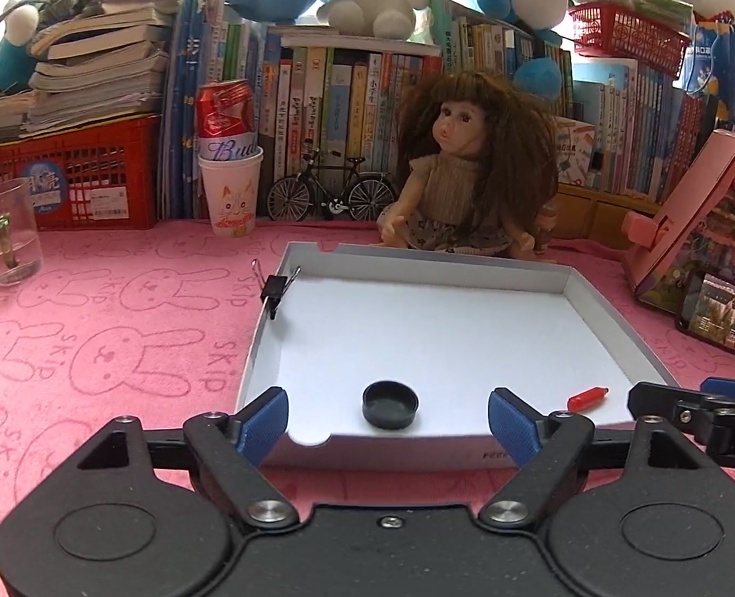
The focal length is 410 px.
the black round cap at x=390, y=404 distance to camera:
9.4 inches
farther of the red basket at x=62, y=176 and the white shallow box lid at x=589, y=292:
the red basket
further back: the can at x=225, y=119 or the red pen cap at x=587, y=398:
the can
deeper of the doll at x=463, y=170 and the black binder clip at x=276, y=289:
the doll
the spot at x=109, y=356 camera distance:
10.1 inches
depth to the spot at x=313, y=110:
19.0 inches
